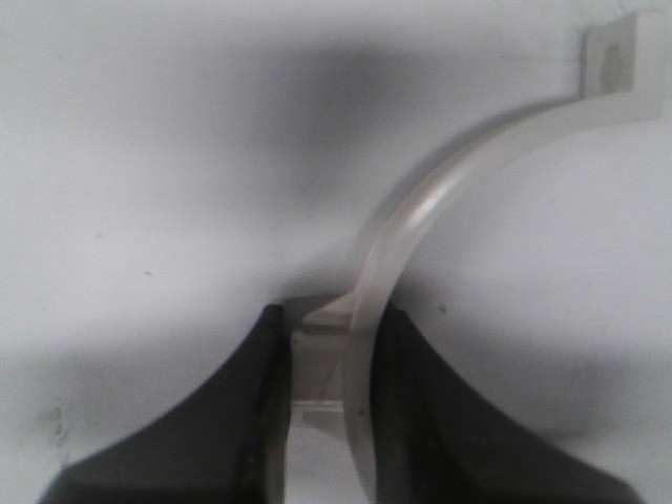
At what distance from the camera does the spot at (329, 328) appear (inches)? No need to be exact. About 5 in
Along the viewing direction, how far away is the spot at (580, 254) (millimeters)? About 127 mm
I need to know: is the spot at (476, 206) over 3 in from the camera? Yes
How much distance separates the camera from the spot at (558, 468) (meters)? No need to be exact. About 0.06 m
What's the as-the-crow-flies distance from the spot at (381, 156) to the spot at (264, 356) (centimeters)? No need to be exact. About 5 cm
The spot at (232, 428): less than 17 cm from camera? Yes
